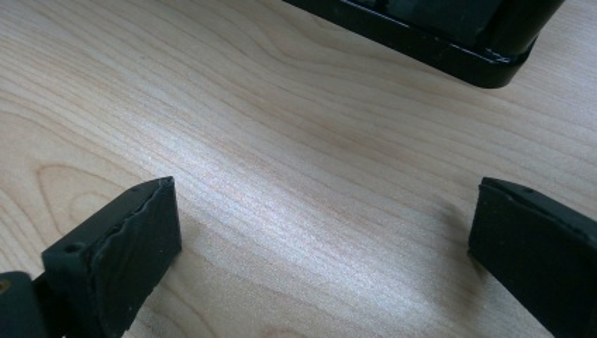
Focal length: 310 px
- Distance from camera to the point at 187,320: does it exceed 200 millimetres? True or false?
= false
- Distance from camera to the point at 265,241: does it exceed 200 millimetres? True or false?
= false
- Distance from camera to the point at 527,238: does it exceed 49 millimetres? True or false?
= true
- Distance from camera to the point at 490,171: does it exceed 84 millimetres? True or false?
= true
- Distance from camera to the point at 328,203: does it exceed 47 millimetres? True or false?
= true
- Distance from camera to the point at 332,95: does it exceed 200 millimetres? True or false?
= false
